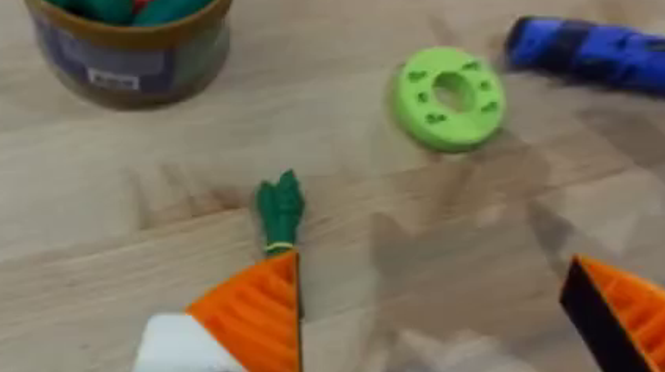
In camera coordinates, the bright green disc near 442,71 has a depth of 46 centimetres.
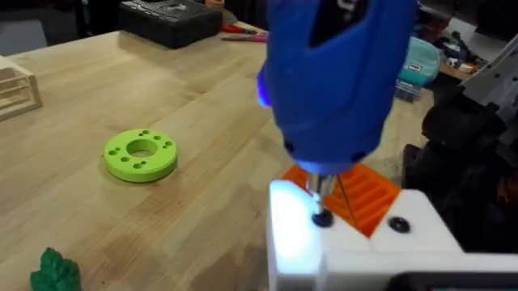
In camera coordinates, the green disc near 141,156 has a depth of 39 centimetres.
